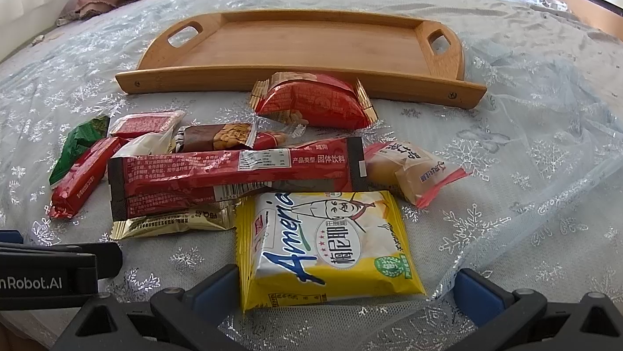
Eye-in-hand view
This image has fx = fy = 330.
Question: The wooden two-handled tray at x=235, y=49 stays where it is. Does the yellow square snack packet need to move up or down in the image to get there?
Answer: Up

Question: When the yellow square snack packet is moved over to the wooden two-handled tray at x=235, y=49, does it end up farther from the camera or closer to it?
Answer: Farther

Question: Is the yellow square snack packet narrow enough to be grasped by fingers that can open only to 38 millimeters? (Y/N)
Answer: N

